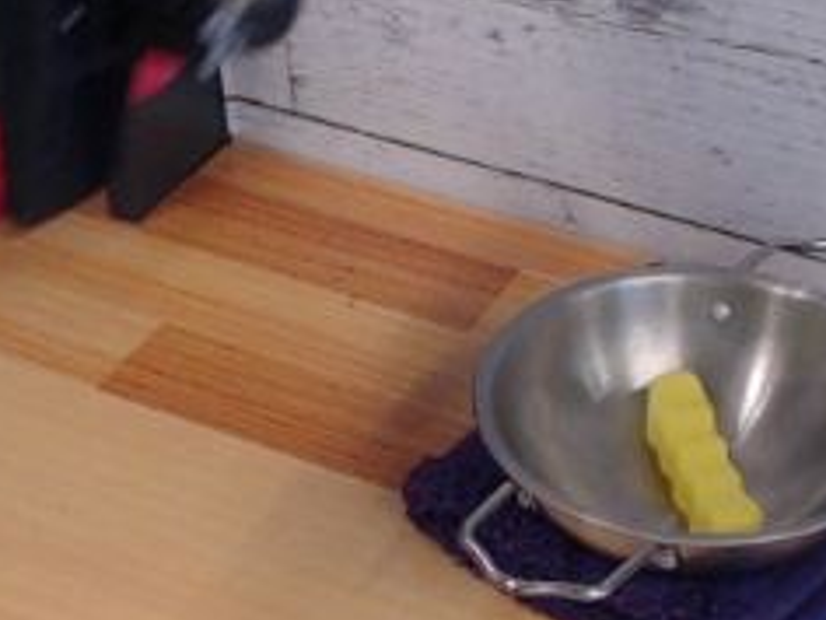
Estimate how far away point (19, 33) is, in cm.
37.1
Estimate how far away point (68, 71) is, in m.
0.373
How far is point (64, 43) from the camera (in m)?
0.370
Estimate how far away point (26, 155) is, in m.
0.385
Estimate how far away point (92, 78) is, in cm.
39.6
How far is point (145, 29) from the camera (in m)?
0.370
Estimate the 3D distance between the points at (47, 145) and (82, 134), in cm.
1.8
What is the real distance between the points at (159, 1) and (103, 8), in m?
0.012
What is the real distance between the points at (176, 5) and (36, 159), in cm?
4.1
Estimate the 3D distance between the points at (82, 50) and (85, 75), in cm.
0.6
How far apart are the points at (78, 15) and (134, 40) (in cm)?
1.0
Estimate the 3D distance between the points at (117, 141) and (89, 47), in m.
0.029
